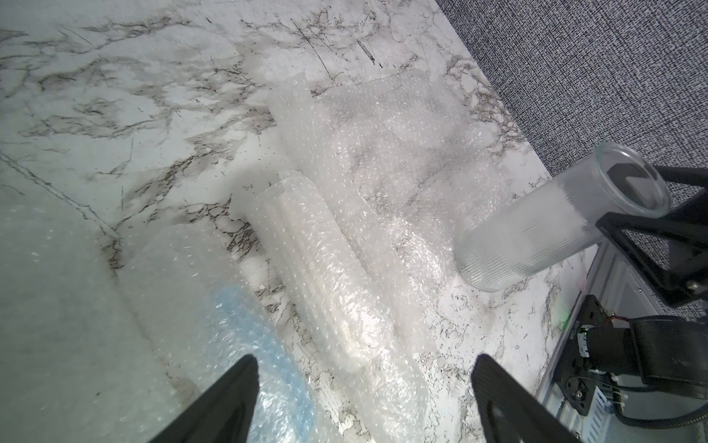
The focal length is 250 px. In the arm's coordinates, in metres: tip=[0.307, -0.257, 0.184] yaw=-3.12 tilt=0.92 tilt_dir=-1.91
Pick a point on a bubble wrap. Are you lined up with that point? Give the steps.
Bubble wrap: at (343, 309)
Spot straight below the gripper: (287, 343)
Gap right in the picture: about 0.031 m
Gap up in the picture: about 0.026 m
Picture right, in the arm's axes = (cos(yaw), sin(yaw)) = (cos(-3.12), sin(-3.12)) = (-1.000, -0.022)
Picture up, in the arm's axes = (-sin(yaw), cos(yaw)) = (0.022, -1.000)
Move = gap right * picture right + gap up * picture up = 0.031 * (-1.000, -0.022) + 0.026 * (0.022, -1.000) = (-0.030, -0.027) m
New position = tip + move = (0.307, -0.257) + (-0.030, -0.027) = (0.277, -0.284) m
Length of the move = sqrt((-0.030)^2 + (-0.027)^2) = 0.040 m
Lined up (within 0.02 m)? 0.040 >= 0.02, so no
